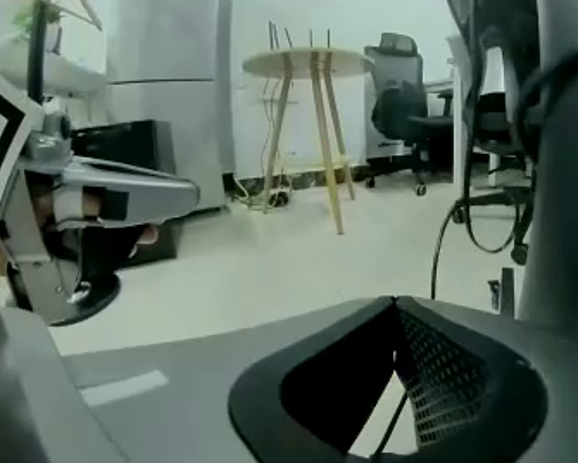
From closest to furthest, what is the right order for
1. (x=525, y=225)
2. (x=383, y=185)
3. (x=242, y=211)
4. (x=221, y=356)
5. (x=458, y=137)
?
1. (x=221, y=356)
2. (x=525, y=225)
3. (x=458, y=137)
4. (x=242, y=211)
5. (x=383, y=185)

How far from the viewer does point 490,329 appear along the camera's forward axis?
6.8cm

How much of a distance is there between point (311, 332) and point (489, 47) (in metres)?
0.93

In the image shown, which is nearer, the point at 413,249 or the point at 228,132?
the point at 413,249

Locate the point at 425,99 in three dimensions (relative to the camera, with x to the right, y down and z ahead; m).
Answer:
(0.977, -0.993, 1.605)

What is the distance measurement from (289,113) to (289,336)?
5.588 feet

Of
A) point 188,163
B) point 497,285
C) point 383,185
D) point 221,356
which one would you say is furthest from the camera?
point 383,185

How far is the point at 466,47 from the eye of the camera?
64.6cm

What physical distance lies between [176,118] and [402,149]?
171.7cm

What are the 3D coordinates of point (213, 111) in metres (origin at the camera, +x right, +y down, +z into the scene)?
(-0.406, -0.567, 1.273)

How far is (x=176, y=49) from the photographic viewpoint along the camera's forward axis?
1.10 m

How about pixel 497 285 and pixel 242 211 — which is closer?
pixel 497 285

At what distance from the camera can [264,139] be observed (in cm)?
165.9

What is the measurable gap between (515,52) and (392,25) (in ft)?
4.78

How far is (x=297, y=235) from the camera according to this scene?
3.582 ft

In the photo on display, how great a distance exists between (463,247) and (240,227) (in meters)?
0.95

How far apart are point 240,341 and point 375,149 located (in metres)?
2.04

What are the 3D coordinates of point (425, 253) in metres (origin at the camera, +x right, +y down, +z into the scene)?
(0.431, 0.086, 0.780)

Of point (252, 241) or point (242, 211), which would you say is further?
point (242, 211)

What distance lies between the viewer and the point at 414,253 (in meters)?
0.80

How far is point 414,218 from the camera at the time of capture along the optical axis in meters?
1.06

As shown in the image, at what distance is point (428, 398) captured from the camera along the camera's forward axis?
8.5 cm

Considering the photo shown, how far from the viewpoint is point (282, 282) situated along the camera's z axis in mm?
790
